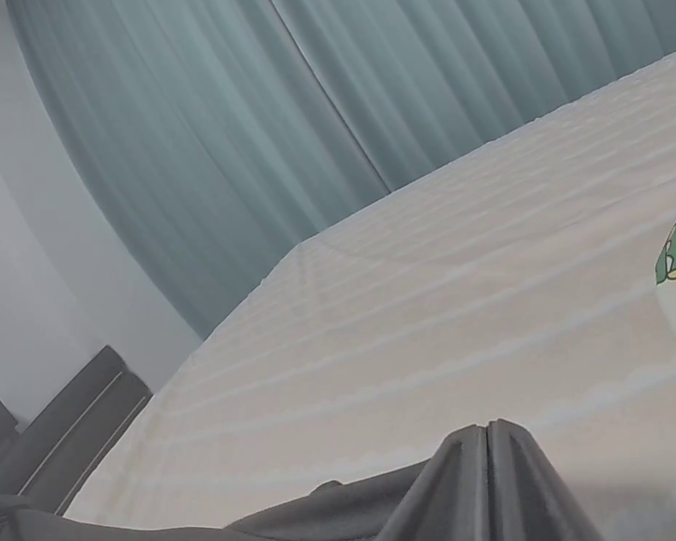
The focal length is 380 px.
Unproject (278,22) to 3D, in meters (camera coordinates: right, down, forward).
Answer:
(-0.295, -0.950, 1.365)

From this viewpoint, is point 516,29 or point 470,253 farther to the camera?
point 516,29

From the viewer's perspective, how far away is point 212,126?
1744 millimetres

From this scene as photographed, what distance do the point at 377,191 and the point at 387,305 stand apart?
1149 mm

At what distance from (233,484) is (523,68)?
1.38m

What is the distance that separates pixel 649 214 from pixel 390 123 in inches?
49.14

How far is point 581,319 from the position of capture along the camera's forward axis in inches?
9.20

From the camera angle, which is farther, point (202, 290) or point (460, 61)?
point (202, 290)

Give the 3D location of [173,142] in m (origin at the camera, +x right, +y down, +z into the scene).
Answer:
(-0.850, -0.602, 1.871)

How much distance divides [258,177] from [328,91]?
1.791 ft

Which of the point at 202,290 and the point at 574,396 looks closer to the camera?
the point at 574,396

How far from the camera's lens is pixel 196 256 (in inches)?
87.15

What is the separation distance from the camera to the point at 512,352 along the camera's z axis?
261mm

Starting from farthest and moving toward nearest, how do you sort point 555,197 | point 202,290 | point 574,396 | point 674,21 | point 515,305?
point 202,290 > point 674,21 > point 555,197 > point 515,305 > point 574,396

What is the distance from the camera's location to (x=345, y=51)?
131.8 cm

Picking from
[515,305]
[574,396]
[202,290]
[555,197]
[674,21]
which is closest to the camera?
[574,396]

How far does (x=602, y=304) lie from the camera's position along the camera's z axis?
0.23 metres

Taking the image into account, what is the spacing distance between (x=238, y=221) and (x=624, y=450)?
1968 mm

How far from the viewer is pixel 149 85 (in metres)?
1.73

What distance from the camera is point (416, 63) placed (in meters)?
1.24

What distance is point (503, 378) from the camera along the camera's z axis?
0.25 metres

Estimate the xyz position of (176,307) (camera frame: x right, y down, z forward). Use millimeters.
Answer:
(-1055, 245, 2526)

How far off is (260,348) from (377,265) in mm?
242
